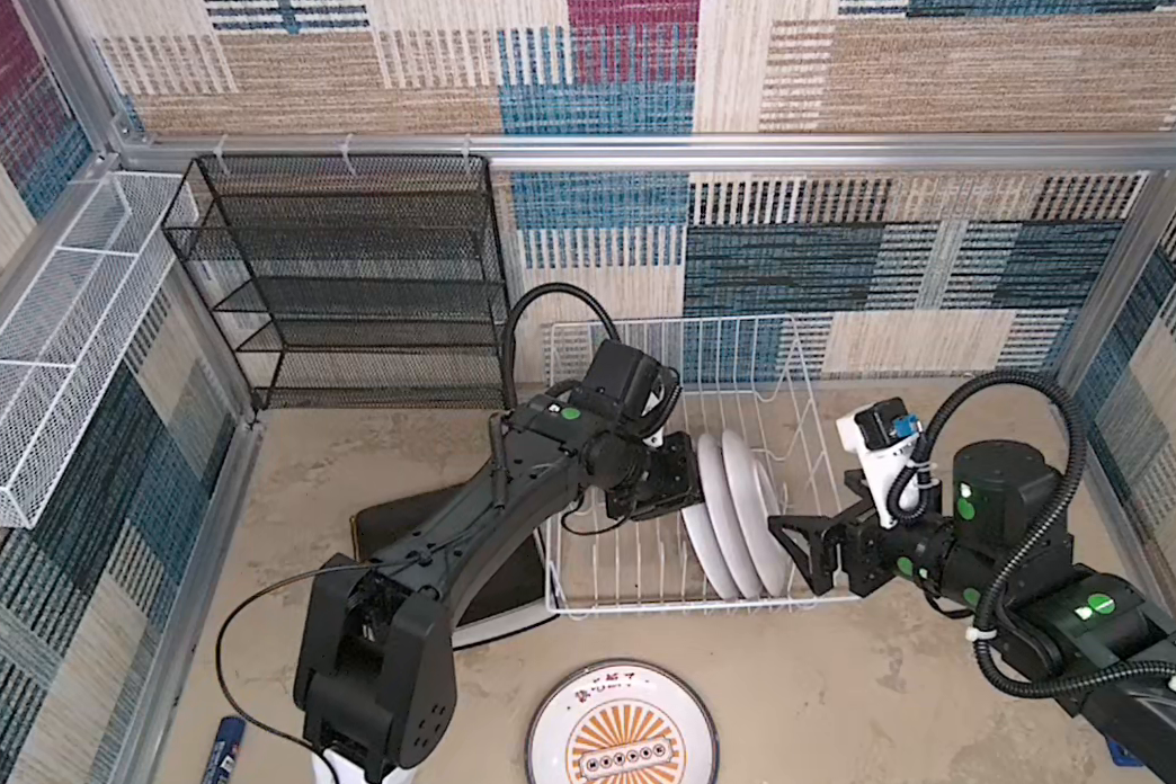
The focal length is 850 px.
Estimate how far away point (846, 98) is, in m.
0.940
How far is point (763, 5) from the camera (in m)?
0.854
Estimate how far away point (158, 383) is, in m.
1.052
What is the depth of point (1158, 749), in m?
0.495
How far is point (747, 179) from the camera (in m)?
1.022
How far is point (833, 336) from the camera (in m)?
1.211
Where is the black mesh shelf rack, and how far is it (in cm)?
(306, 265), 109.7 cm
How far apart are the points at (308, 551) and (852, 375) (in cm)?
79.5
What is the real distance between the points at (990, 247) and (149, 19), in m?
0.993
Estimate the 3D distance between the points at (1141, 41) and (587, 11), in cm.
57.9
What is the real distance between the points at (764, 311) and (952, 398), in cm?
59.7
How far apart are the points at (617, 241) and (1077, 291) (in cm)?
62.7
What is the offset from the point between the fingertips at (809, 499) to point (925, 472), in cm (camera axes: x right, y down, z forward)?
6.0, -2.4, -12.1
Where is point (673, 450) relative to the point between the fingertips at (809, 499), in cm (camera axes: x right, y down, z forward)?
-11.6, -4.6, 7.5
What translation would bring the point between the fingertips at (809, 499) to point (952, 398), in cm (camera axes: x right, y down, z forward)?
7.0, -7.7, -14.5
